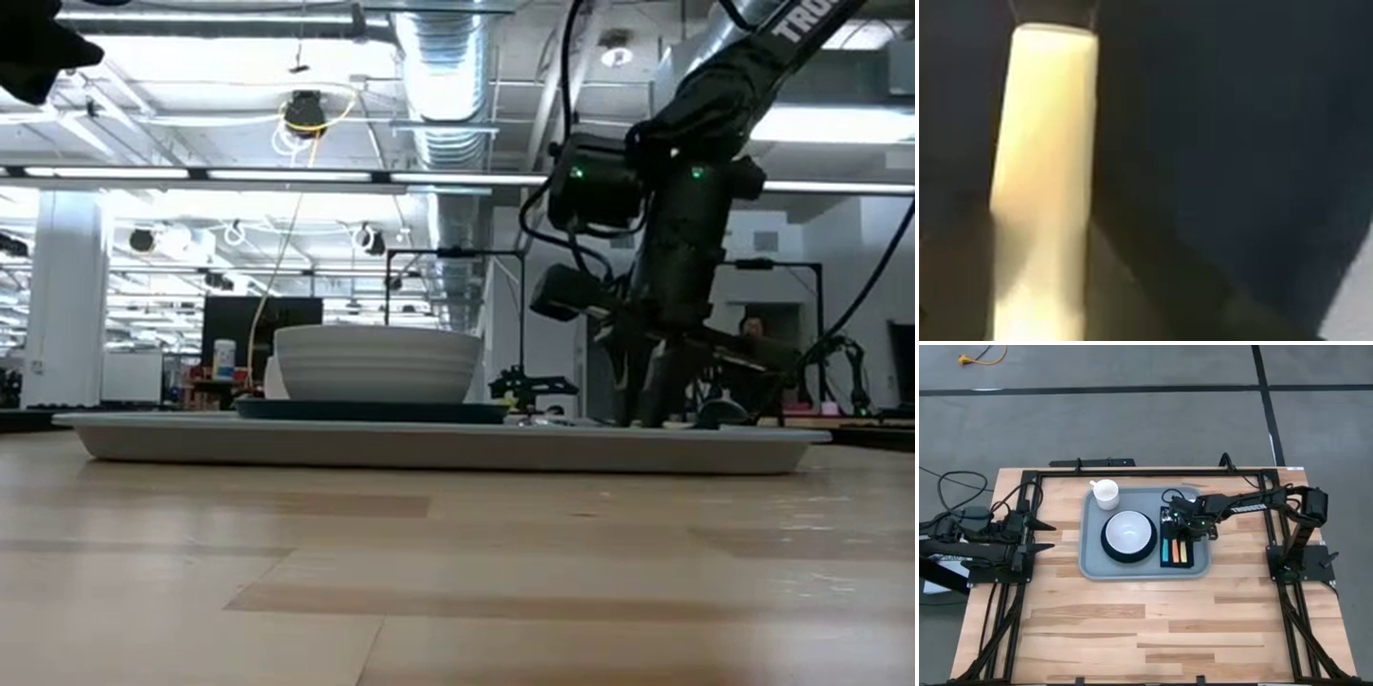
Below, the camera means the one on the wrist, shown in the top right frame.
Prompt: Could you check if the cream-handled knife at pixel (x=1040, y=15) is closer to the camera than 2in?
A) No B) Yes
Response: A

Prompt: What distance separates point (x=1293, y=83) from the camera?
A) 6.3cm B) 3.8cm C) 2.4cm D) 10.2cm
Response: D

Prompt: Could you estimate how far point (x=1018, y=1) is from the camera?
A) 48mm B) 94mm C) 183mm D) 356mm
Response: B

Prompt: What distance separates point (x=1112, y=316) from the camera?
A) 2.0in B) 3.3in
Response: B

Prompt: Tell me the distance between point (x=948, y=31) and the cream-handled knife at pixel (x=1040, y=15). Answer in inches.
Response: 0.5in

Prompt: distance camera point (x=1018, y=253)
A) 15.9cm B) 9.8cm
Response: B

